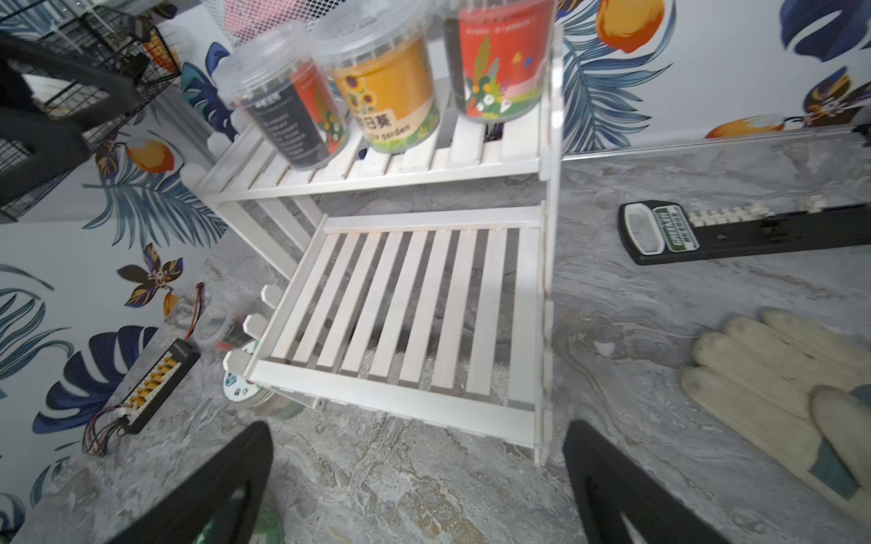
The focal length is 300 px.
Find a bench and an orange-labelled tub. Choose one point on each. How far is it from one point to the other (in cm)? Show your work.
Bench: at (659, 354), depth ≈ 33.8 cm
Orange-labelled tub: at (387, 94), depth ≈ 17.5 cm
Difference across the image ≈ 33.8 cm
Depth difference = 33.8 - 17.5 = 16.3 cm
Total distance = √(difference across the image² + depth difference²) = √(33.8² + 16.3²) = 37.5 cm
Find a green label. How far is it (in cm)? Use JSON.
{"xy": [670, 231], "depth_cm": 39.5}
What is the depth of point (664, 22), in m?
0.40
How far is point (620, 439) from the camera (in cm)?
30.9
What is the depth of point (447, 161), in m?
0.19
